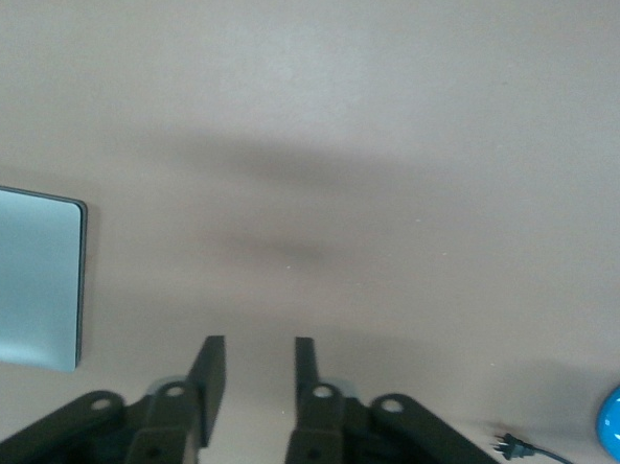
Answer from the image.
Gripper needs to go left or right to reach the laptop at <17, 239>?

Left

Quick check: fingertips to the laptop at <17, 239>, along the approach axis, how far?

~0.275 meters

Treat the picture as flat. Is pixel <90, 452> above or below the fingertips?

Below

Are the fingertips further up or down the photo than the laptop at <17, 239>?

Down

